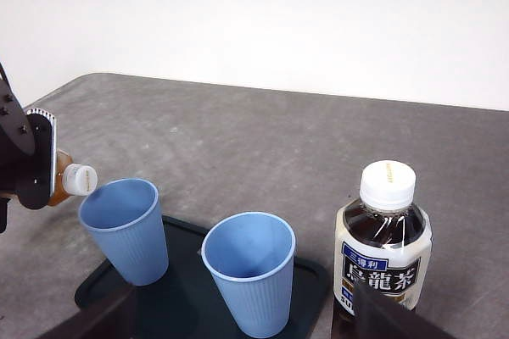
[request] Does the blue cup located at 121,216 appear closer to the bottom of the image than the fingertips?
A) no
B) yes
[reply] A
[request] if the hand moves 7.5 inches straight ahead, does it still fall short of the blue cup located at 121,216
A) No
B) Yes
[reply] B
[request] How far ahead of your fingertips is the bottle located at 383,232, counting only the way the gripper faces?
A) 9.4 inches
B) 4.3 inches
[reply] B
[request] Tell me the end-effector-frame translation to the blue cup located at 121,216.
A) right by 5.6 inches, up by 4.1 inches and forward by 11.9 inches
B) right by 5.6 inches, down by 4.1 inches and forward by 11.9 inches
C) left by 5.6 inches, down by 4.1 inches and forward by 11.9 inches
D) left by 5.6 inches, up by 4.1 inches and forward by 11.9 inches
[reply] C
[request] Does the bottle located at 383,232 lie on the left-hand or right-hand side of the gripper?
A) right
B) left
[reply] A
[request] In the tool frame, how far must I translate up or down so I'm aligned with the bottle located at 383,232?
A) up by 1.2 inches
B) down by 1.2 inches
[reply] B
